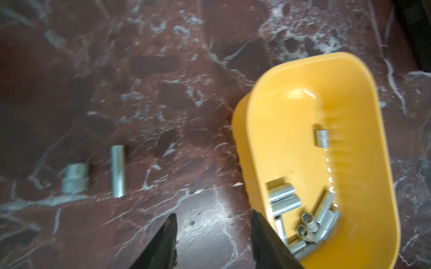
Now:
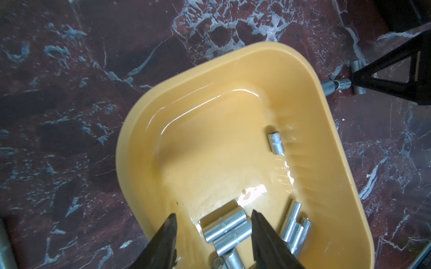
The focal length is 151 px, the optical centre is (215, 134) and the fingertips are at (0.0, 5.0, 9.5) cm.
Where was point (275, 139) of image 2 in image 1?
[323, 134]
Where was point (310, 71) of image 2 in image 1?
[371, 81]
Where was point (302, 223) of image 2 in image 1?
[334, 211]
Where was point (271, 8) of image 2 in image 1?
[330, 32]
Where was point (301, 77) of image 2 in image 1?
[361, 85]
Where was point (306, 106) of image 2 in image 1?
[359, 109]
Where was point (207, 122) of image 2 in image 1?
[270, 111]
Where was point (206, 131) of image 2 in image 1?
[268, 117]
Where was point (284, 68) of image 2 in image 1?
[347, 76]
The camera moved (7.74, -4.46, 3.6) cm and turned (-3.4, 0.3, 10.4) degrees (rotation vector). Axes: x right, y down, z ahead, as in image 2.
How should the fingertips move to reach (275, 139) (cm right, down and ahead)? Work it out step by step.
In image 1: (323, 134)
Lens distortion: small
With the camera's turn undone = (323, 134) rotated by (3.4, -0.3, -10.4) degrees = (320, 106)
Disparity in x = 320 - 275 = 45 px
Pixels from centre = 320 - 215 = 105 px
Depth = (focal length × move right - pixels from centre × move ahead) / disparity = (151 × 7.74 - 105 × 3.6) / 45 = (1168.74 - 378) / 45 = 790.74 / 45 = 17.6 cm
Right of the camera = (x - centre x) × depth / focal length = (275 - 215) × 17.6 / 151 = 7.0 cm
Down from the camera = (y - centre y) × depth / focal length = (139 - 134) × 17.6 / 151 = 0.6 cm
Offset = (right, down, depth) - fingertips = (7.0, 0.6, 17.6) - (0.0, 5.0, 9.5) = (7.0, -4.4, 8.1) cm
If I closed now, would that point be between the fingertips? no
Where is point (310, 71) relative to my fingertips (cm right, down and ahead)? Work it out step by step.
In image 1: (371, 81)
Lens distortion: small
With the camera's turn undone = (371, 81) rotated by (3.4, -0.3, -10.4) degrees = (361, 43)
Disparity in x = 361 - 310 = 51 px
Pixels from centre = 361 - 215 = 146 px
Depth = (focal length × move right - pixels from centre × move ahead) / disparity = (151 × 7.74 - 146 × 3.6) / 51 = (1168.74 - 525.6) / 51 = 643.14 / 51 = 12.6 cm
Right of the camera ≈ 8.0 cm
Down from the camera ≈ -4.9 cm
Offset = (right, down, depth) - fingertips = (8.0, -4.9, 12.6) - (0.0, 5.0, 9.5) = (8.0, -9.9, 3.1) cm
If I closed now, would that point be between the fingertips? no
